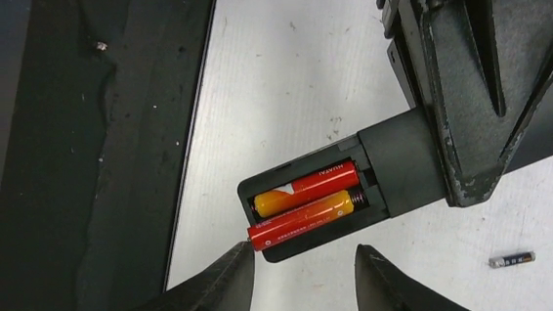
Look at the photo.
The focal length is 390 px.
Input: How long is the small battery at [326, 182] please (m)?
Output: 0.04 m
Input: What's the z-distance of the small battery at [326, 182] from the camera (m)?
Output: 0.15 m
